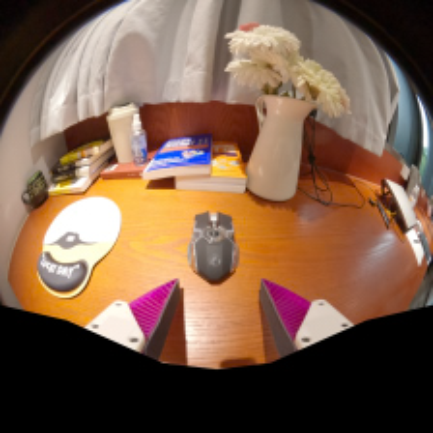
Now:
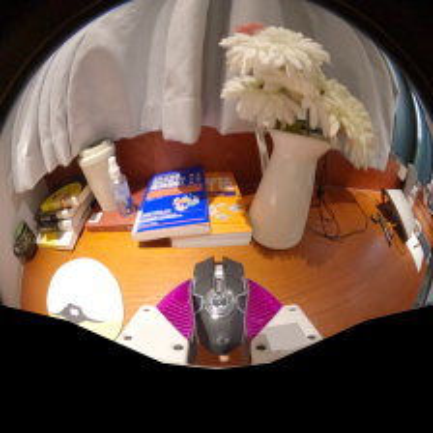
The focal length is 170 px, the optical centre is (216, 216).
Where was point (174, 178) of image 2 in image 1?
[186, 141]
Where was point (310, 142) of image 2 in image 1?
[291, 100]
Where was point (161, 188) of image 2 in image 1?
[173, 146]
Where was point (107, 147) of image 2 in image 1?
[133, 108]
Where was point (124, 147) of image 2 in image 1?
[146, 113]
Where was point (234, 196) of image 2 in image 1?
[235, 156]
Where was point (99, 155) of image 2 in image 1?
[126, 112]
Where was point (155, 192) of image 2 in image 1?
[168, 148]
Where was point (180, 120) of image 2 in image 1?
[195, 86]
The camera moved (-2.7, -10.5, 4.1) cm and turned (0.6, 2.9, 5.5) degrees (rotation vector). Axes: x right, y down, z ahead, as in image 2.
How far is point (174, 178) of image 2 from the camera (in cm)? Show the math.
Same point in image 1: (186, 141)
Lens distortion: too large to triangulate
Depth ≈ 39.9 cm
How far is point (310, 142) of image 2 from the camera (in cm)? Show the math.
Same point in image 1: (291, 100)
Lens distortion: too large to triangulate
Depth ≈ 18.0 cm
